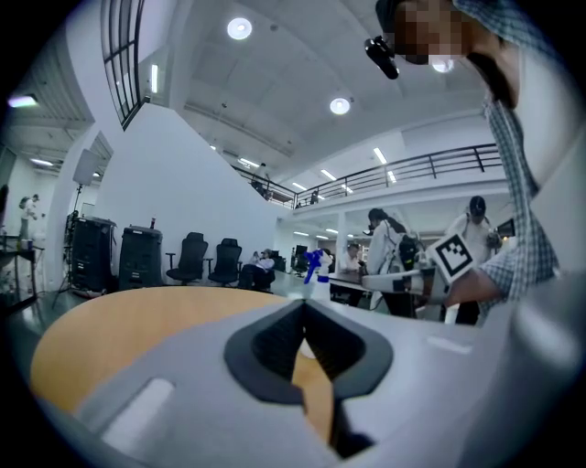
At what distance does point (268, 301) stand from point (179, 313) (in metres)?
0.363

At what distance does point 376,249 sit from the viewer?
1.178 metres

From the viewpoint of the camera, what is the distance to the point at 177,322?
0.952 feet

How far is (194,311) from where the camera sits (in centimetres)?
37.5

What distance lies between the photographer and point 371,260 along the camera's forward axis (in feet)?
3.961

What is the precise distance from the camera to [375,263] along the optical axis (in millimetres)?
1161

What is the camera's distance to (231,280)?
217.1 cm

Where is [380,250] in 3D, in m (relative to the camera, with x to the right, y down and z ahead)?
(0.811, 0.149, 1.151)

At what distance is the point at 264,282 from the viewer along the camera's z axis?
104.14 inches

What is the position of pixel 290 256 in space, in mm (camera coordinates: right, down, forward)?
(-77, 996, 6307)

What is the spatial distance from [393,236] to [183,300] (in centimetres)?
154.0

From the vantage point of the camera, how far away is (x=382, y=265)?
1134 millimetres
